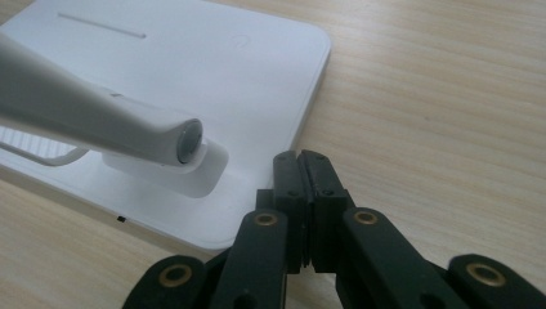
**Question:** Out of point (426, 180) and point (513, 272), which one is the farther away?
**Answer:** point (426, 180)

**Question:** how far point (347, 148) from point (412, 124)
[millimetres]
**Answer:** 35 mm

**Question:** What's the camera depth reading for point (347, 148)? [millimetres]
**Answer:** 128 mm

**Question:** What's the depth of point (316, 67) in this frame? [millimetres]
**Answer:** 122 mm

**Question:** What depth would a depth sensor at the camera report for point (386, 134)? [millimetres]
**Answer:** 131 mm

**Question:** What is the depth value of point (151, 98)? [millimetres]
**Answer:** 112 mm

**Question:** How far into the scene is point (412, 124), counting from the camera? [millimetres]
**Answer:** 133 mm

